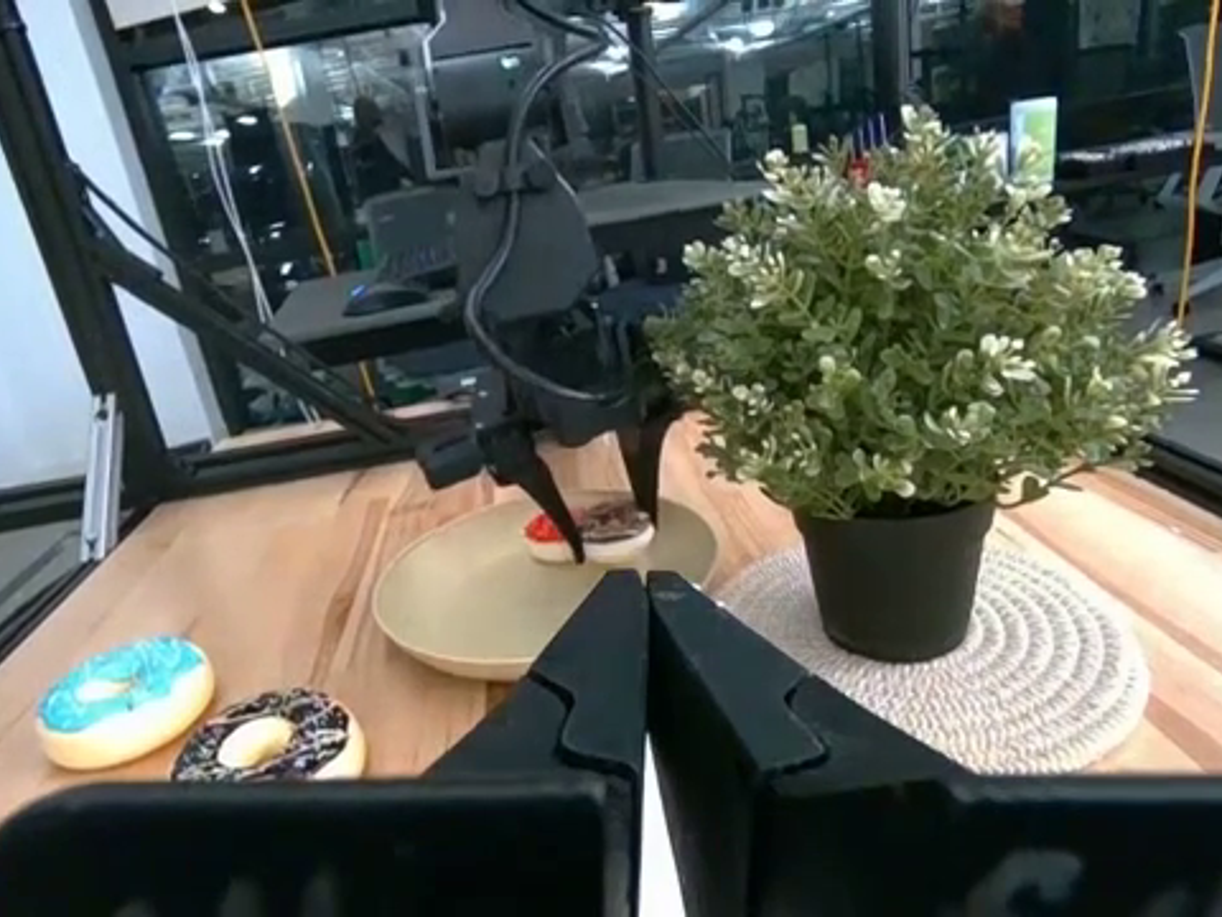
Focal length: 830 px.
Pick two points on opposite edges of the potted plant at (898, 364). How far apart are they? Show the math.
Real size: about 16.5 cm
Edges: (770, 495), (1061, 199)
Size in pixels = sqrt((1061 - 770)^2 + (495 - 199)^2) = 415 px
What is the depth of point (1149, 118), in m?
3.50
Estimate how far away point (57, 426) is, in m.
3.34
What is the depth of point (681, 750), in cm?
8.1
